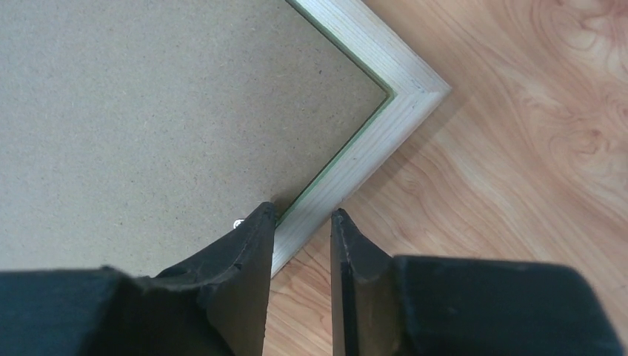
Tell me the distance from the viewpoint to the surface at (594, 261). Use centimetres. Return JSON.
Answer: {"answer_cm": 16.3}
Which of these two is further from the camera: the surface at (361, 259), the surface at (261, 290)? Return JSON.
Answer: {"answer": "surface at (261, 290)"}
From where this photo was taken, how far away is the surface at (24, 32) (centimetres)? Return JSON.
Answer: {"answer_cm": 14.3}
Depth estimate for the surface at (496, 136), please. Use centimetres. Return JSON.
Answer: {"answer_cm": 14.5}
